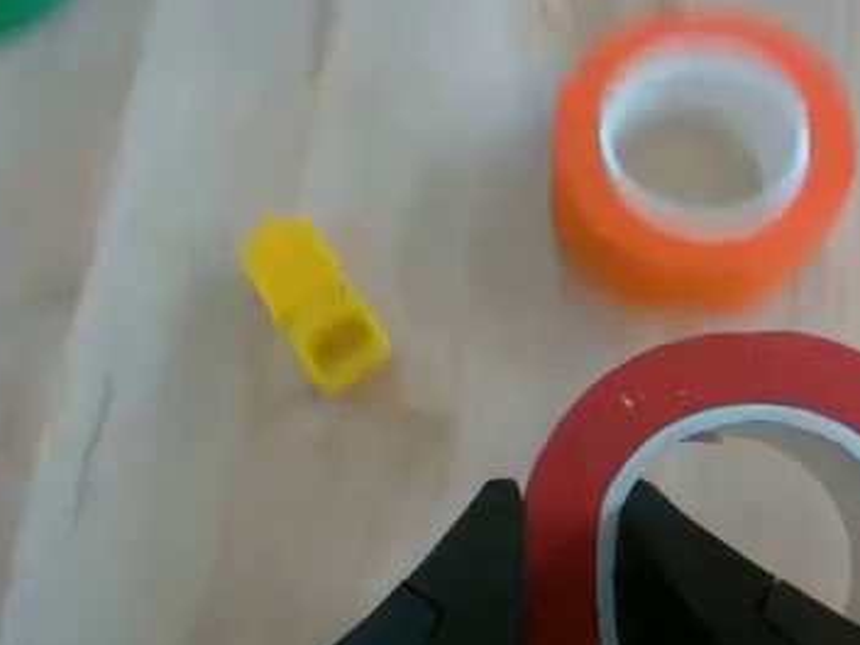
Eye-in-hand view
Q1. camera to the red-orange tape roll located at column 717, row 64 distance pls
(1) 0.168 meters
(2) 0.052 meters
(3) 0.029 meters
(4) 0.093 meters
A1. 1

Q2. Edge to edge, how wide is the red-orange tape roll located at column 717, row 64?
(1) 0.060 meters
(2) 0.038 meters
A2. 1

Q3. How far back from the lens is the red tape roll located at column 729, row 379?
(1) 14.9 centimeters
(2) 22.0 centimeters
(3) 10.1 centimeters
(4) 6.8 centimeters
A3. 3

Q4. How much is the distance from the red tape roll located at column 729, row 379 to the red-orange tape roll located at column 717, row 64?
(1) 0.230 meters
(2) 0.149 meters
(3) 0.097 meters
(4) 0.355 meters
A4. 3

